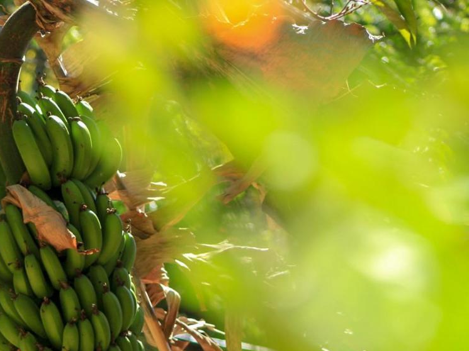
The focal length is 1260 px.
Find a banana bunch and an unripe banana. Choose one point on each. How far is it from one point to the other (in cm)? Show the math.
Banana bunch: pixel (51, 289), depth ≈ 246.3 cm
Unripe banana: pixel (31, 154), depth ≈ 244.5 cm
Offset in the image plane ≈ 26.5 cm
Depth offset = 246.3 - 244.5 = 1.8 cm
Straight-line distance = sqrt(offset in the image plane^2 + depth offset^2) = sqrt(26.5^2 + 1.8^2) = 26.6 cm
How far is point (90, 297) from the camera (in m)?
2.435
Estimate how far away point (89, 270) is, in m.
2.501
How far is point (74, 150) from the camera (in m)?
2.537
